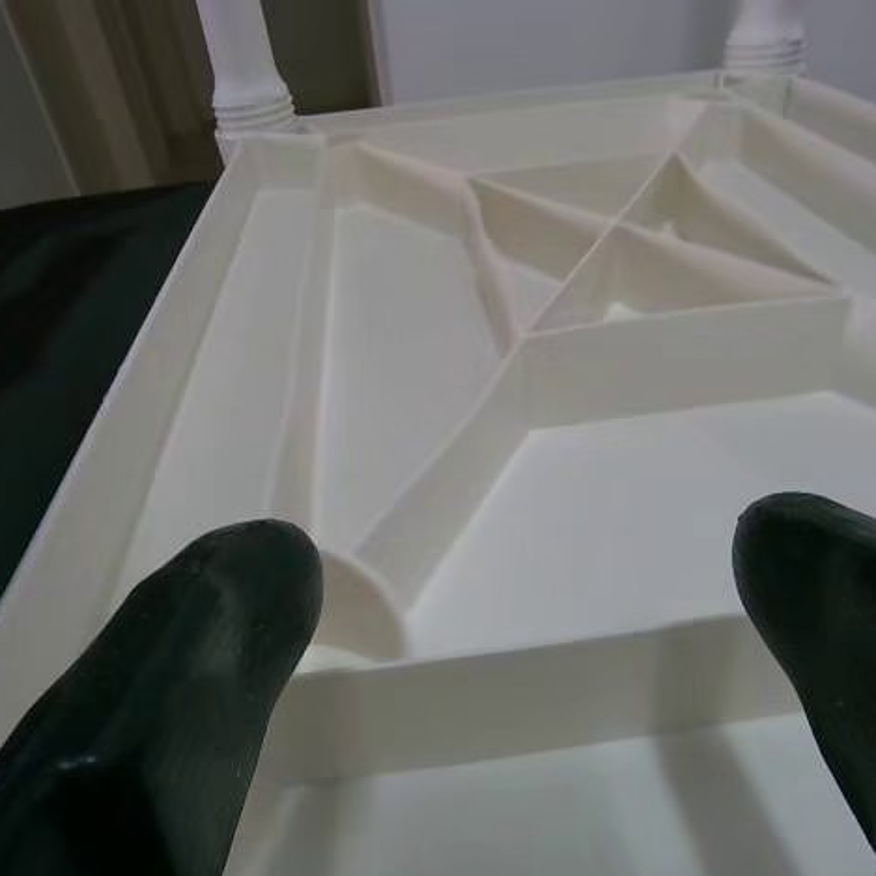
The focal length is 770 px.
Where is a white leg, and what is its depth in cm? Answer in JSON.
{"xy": [766, 32], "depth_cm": 39.1}
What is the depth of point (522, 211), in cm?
26.3
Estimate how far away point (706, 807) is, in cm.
12.2
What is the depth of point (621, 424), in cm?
19.7
